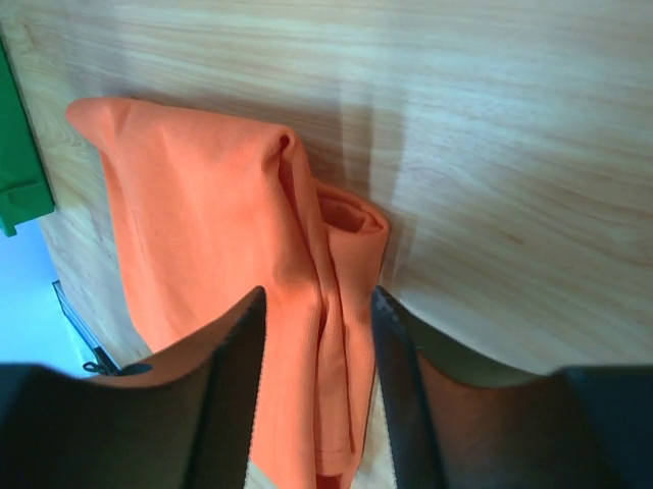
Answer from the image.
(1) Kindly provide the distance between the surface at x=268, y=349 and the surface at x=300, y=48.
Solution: I get 12.6 cm.
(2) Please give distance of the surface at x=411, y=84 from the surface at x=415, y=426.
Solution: Just about 9.3 cm.
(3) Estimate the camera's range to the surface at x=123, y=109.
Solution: 20.9 cm.
